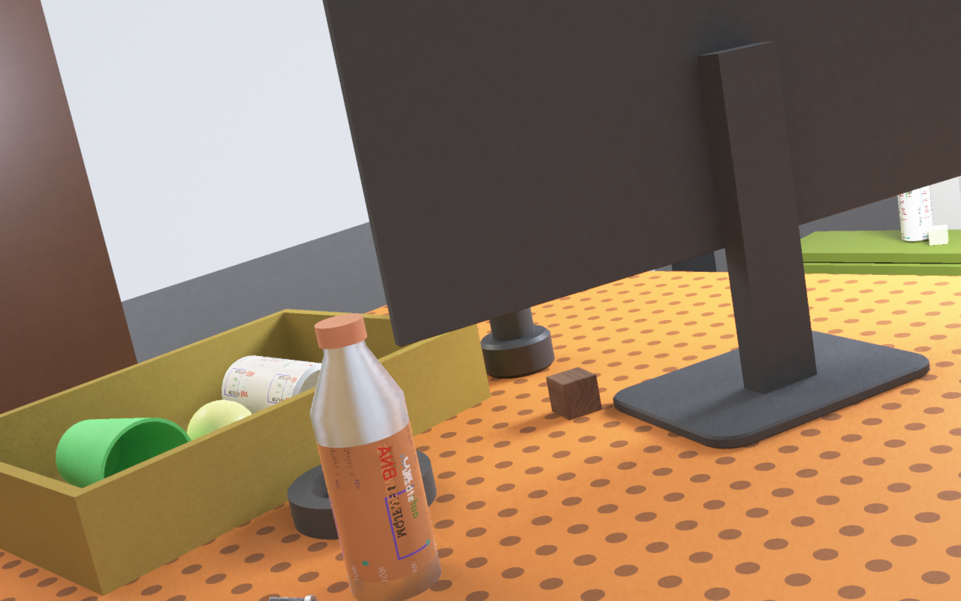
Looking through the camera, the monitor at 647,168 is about 34 inches away.
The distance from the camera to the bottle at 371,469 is 27 inches.
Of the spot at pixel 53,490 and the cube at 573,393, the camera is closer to the spot at pixel 53,490.
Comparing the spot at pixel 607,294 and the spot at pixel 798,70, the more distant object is the spot at pixel 607,294.
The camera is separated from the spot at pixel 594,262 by 33 inches.
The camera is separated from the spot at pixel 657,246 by 34 inches.
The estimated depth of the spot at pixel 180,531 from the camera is 33 inches.
